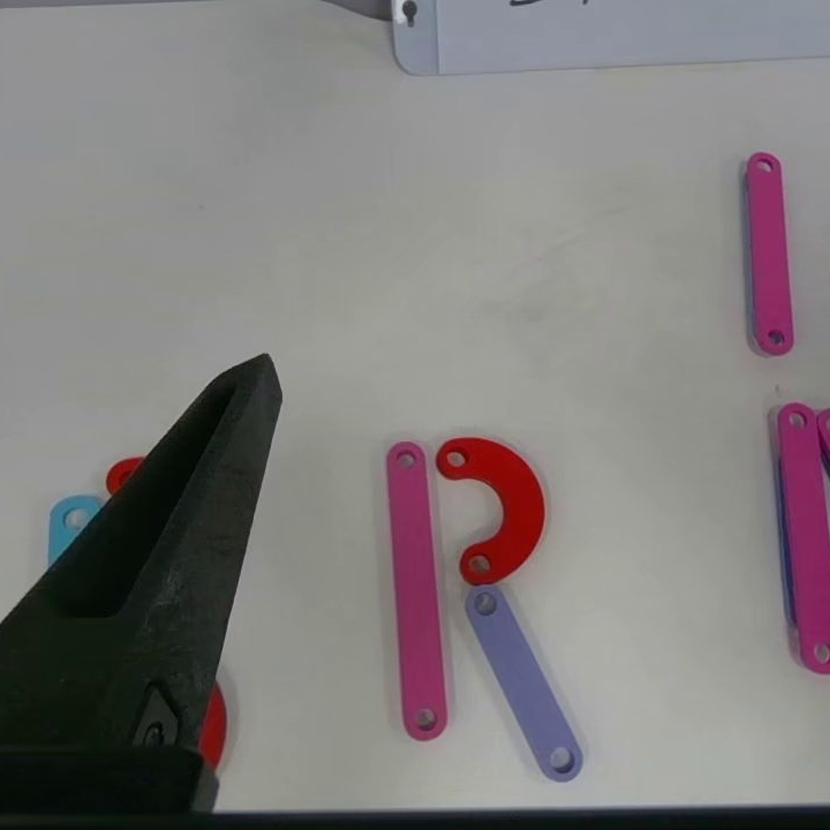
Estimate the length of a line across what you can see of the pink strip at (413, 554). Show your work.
Real span: about 12.9 cm
Edge pixels: (406, 442), (426, 739)
Apparent span = sqrt((426 - 406)^2 + (739 - 442)^2) = 298 px
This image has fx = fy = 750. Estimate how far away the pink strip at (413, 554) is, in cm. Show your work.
Distance from the camera = focal length * real span / apparent span = 750 * 12.9 / 298 = 32.5 cm
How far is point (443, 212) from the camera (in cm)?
41.1
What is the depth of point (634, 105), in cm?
46.1
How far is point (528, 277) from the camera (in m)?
0.402
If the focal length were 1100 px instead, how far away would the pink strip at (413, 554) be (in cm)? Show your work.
Distance from the camera = focal length * real span / apparent span = 1100 * 12.9 / 298 = 47.6 cm
